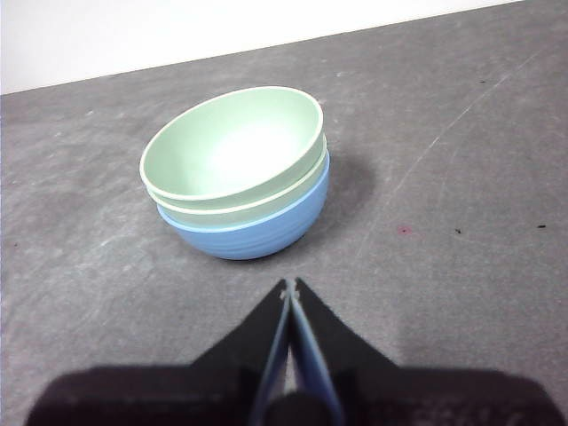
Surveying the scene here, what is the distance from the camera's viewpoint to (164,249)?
1.129 feet

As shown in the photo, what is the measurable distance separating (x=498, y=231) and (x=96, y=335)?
11.39 inches

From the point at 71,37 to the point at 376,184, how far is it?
734 mm

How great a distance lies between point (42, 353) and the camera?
28.1cm

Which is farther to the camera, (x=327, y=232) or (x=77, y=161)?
(x=77, y=161)

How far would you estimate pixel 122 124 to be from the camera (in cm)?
59.3

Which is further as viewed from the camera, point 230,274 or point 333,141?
point 333,141

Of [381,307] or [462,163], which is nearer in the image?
[381,307]

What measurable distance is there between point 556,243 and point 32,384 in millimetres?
352

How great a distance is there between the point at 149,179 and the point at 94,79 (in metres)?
0.686

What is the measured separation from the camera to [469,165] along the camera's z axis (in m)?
0.336

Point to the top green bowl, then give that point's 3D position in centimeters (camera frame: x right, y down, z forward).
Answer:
(233, 144), at (-5.2, -6.1, 36.4)

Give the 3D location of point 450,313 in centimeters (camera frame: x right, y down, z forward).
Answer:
(9.4, 6.0, 23.6)

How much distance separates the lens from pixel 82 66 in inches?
32.25

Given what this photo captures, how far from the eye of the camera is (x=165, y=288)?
306 mm

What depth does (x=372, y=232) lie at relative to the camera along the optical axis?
30.4 cm

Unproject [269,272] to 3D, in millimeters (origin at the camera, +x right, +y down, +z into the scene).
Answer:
(-16, 45, 295)

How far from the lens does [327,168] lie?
28.8 cm
